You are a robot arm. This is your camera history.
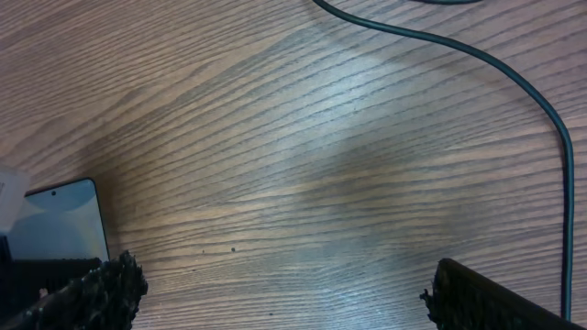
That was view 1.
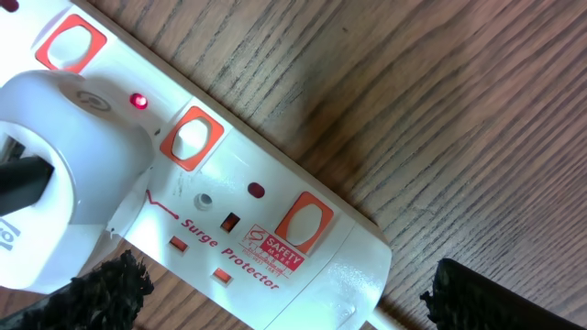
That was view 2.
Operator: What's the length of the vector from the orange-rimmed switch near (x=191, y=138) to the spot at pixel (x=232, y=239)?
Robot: approx. 1.7 inches
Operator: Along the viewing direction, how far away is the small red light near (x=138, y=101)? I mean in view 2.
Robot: approx. 4.3 inches
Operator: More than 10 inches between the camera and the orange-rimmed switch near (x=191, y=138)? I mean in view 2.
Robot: no
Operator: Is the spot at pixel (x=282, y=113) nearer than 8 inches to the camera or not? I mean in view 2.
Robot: yes
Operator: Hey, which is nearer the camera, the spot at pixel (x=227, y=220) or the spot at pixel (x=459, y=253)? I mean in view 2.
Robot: the spot at pixel (x=227, y=220)
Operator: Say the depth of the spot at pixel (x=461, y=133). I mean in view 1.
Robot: approx. 8.5 inches
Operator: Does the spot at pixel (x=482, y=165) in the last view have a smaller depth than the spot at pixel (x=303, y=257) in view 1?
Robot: yes
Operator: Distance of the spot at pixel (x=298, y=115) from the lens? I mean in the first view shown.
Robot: approx. 9.5 inches
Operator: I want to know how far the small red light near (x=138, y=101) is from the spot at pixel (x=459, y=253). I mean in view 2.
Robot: approx. 6.1 inches
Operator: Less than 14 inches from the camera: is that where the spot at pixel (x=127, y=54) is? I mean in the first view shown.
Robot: yes
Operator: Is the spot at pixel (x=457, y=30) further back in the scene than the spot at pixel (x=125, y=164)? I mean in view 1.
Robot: no
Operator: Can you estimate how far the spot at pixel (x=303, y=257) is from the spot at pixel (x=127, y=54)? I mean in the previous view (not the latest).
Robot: approx. 9.4 inches
